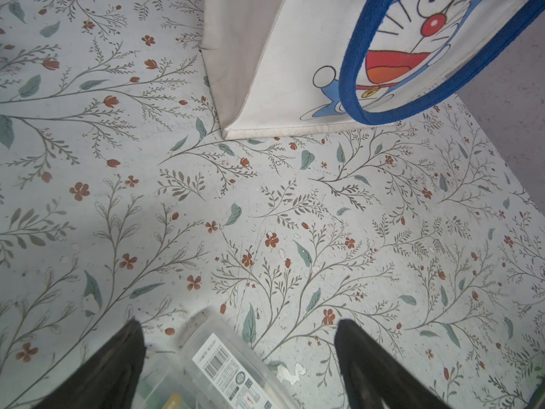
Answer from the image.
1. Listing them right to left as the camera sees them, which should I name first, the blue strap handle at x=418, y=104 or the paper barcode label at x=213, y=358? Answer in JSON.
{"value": "the blue strap handle"}
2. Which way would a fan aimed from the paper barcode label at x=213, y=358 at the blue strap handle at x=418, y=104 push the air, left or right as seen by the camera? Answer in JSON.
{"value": "right"}
